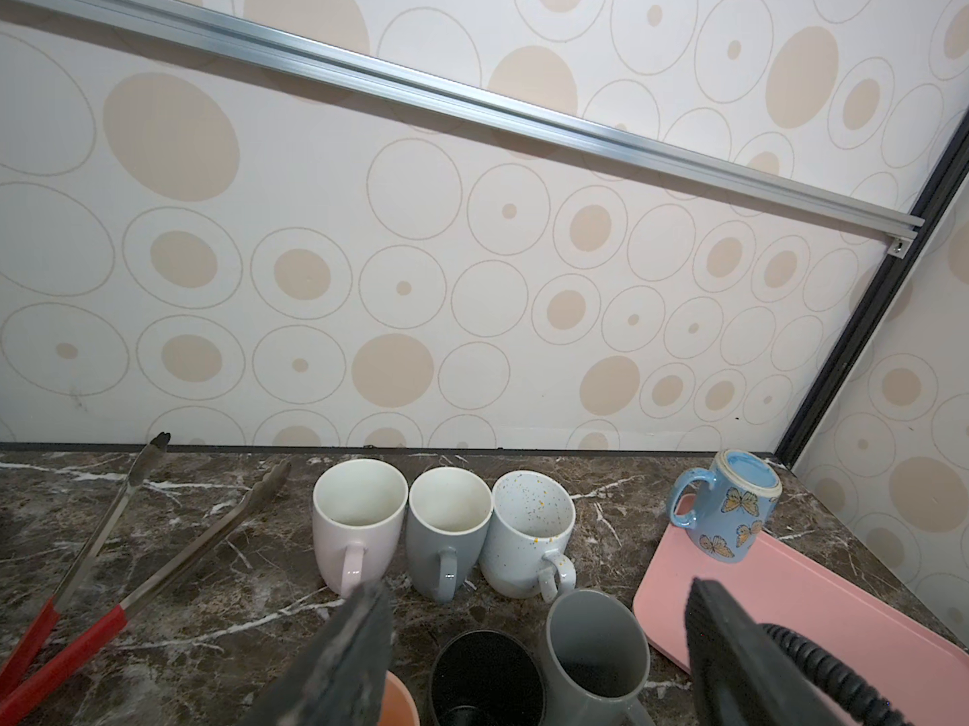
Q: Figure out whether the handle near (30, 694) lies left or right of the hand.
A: Left.
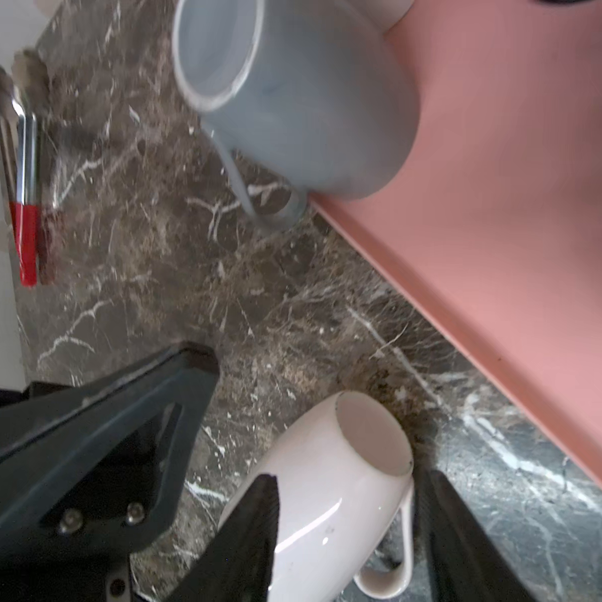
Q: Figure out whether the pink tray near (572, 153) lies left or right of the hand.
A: Right.
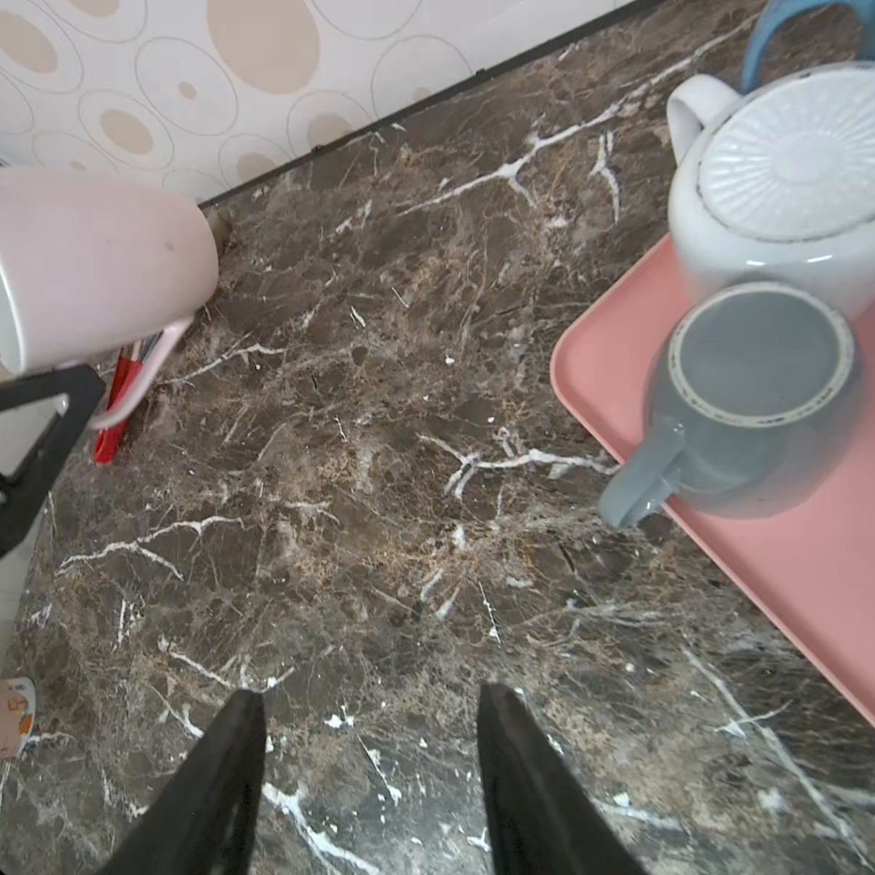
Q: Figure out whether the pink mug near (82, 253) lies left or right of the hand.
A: Left.
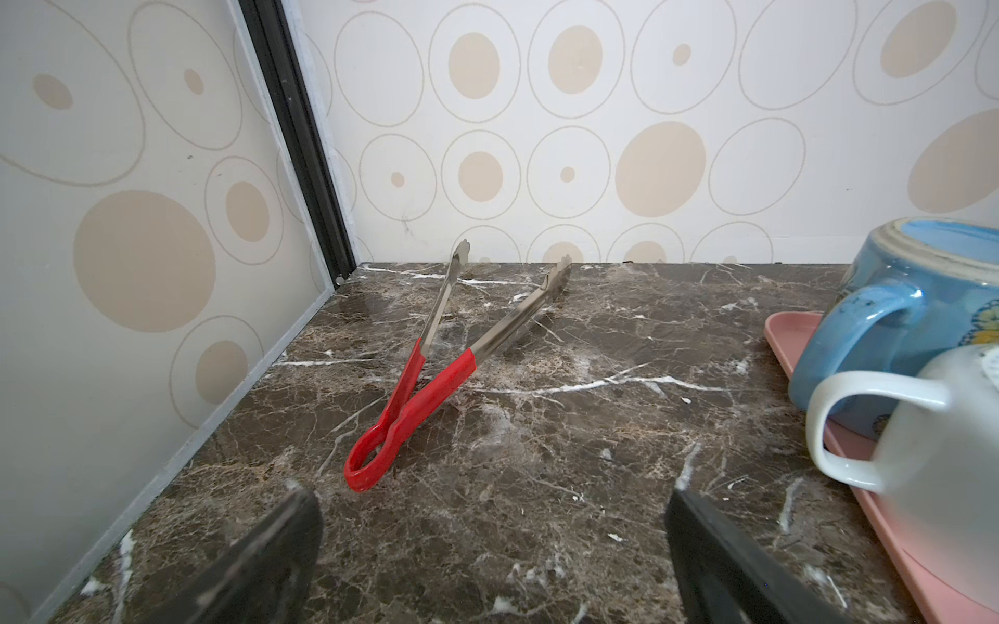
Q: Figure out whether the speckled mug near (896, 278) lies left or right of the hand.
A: Right.
